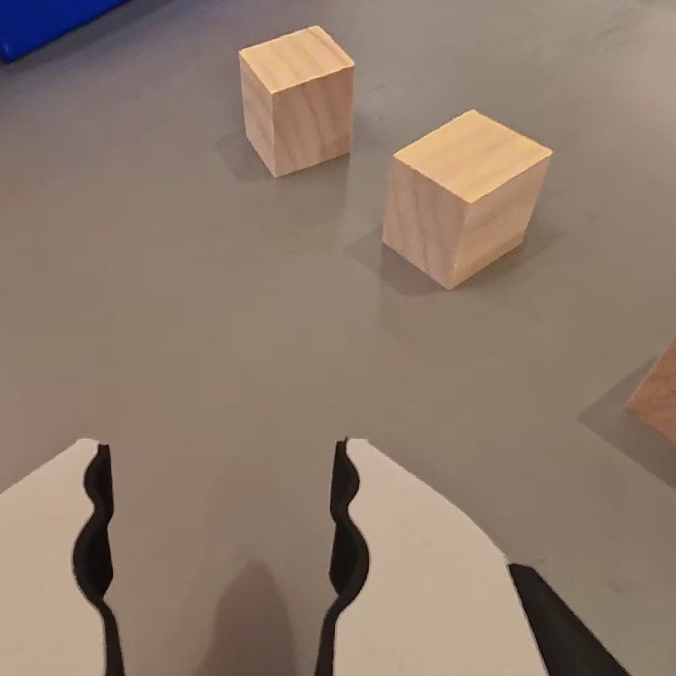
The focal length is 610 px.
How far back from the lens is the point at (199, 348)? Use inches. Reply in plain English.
In camera coordinates, the point at (199, 348) has a depth of 9.4 in.
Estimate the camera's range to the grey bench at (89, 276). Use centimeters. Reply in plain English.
The z-distance from the camera to the grey bench at (89, 276) is 26.6 cm.
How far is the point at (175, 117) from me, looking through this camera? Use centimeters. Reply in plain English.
The estimated depth of the point at (175, 117) from the camera is 34.7 cm.
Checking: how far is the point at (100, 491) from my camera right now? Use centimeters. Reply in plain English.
The range from the camera to the point at (100, 491) is 11.0 cm.
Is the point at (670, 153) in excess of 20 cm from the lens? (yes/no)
Yes.
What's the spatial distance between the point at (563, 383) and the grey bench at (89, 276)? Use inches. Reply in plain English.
A straight line from the point at (563, 383) to the grey bench at (89, 276) would be 7.7 in long.
